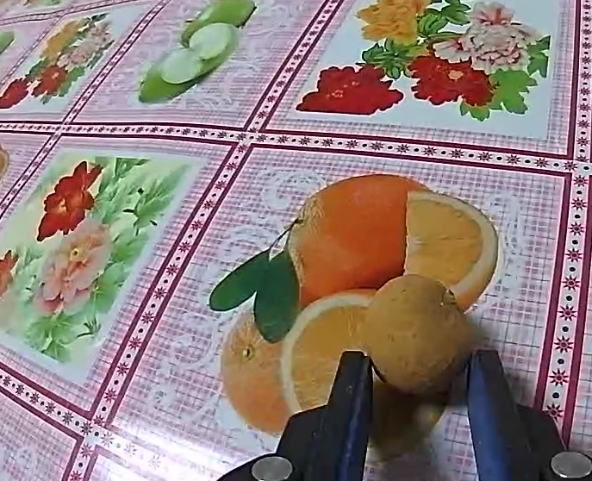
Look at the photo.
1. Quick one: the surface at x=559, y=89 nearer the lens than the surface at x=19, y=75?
yes
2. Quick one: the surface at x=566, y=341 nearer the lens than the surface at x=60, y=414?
yes
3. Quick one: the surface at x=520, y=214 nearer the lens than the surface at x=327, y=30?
yes
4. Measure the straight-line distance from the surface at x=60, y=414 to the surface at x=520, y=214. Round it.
roughly 16 centimetres
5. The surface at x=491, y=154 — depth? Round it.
roughly 17 centimetres
